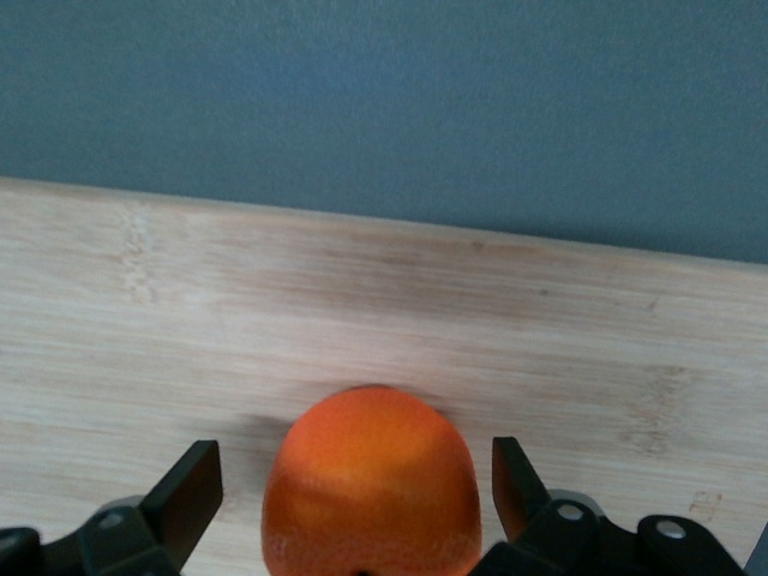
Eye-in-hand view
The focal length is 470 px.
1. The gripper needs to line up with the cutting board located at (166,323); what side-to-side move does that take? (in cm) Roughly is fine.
7 centimetres left.
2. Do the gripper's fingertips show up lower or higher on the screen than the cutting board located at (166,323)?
Lower.
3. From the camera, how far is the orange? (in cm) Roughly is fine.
Around 13 centimetres.
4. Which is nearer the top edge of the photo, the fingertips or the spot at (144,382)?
The spot at (144,382).
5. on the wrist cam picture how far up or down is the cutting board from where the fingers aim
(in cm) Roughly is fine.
5 centimetres up.
